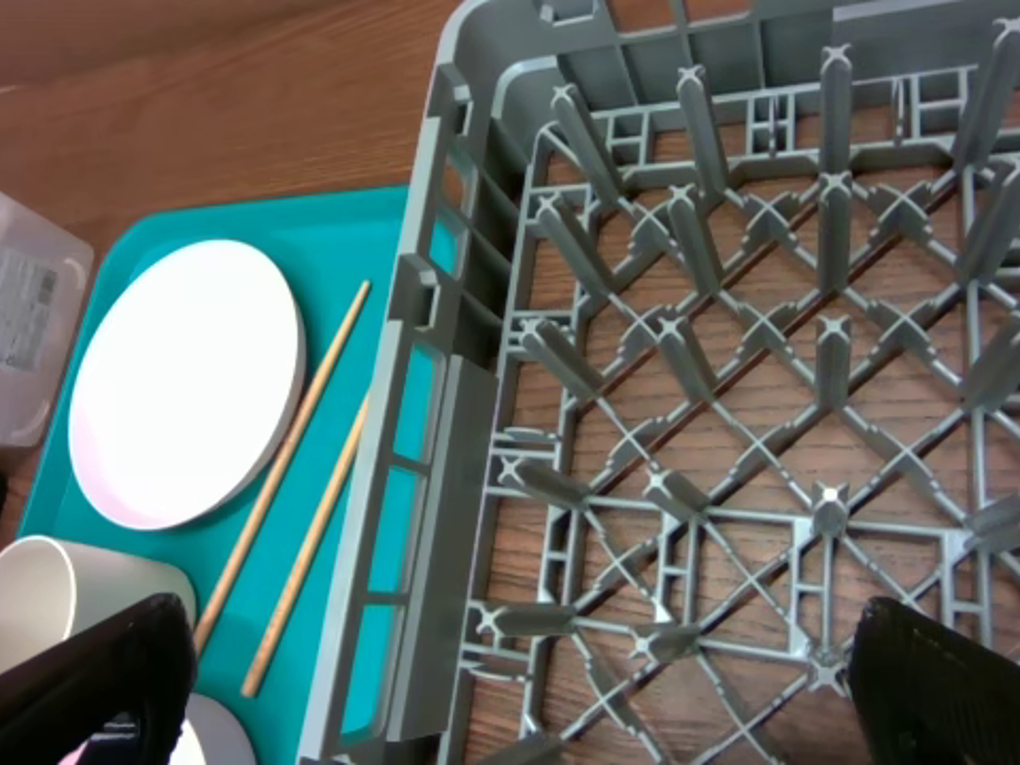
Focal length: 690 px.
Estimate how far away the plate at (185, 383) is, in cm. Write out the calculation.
Actual span ≈ 18.7 cm
Opposite edges: (103, 514), (272, 261)
Span in the image = sqrt((272 - 103)^2 + (514 - 261)^2) = 304 px
Depth = focal length * actual span / span in the image = 690 * 18.7 / 304 = 42.4 cm
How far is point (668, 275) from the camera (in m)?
0.339
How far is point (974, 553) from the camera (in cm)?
25.0
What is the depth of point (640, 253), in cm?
33.3
